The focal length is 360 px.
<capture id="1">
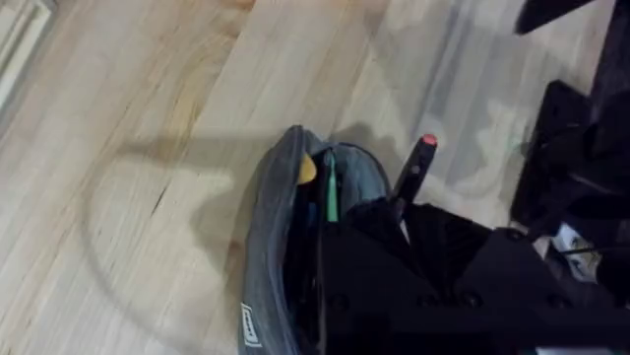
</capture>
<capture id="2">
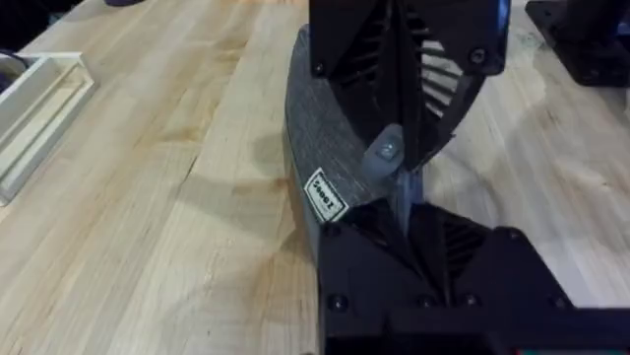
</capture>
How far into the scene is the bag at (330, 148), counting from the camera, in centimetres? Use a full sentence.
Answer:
From where the picture was taken, the bag at (330, 148) is about 21.7 centimetres away.
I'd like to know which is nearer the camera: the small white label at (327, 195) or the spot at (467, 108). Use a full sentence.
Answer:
Looking at the small white label at (327, 195) and the spot at (467, 108), the camera sits closer to the spot at (467, 108).
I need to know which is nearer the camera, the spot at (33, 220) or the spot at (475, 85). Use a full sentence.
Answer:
Of the two, the spot at (33, 220) and the spot at (475, 85), the one nearest the camera is the spot at (475, 85).
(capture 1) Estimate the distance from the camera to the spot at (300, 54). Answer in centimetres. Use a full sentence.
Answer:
The camera sees the spot at (300, 54) at a depth of 39.2 centimetres.
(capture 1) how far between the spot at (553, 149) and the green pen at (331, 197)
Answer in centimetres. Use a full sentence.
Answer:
The spot at (553, 149) and the green pen at (331, 197) are 28.9 centimetres apart.
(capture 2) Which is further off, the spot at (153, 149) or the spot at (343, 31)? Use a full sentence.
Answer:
Between the spot at (153, 149) and the spot at (343, 31), the one lying at greater depth is the spot at (153, 149).
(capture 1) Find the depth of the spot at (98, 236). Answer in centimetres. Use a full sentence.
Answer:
Along the camera's viewing axis, the spot at (98, 236) is 32.7 centimetres out.
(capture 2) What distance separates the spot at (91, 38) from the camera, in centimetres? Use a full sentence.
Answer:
The depth at the spot at (91, 38) is 50.7 centimetres.
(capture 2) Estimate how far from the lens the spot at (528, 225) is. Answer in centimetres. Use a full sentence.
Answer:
Measured from the camera, the spot at (528, 225) is 26.5 centimetres away.
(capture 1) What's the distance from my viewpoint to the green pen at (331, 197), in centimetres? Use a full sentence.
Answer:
The camera is separated from the green pen at (331, 197) by 35.4 centimetres.
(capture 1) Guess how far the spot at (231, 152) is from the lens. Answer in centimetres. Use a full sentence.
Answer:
The z-distance from the camera to the spot at (231, 152) is 36.4 centimetres.
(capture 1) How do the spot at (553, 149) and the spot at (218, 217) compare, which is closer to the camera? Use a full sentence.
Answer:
From the camera's viewpoint, the closer of the spot at (553, 149) and the spot at (218, 217) is the spot at (218, 217).
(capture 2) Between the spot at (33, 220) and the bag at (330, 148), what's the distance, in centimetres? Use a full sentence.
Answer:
In the real scene, the spot at (33, 220) and the bag at (330, 148) are separated by 25.2 centimetres, point to point.
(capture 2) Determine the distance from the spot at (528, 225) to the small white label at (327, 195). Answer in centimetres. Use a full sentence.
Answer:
The small white label at (327, 195) lies at a distance from the spot at (528, 225) of about 16.1 centimetres.
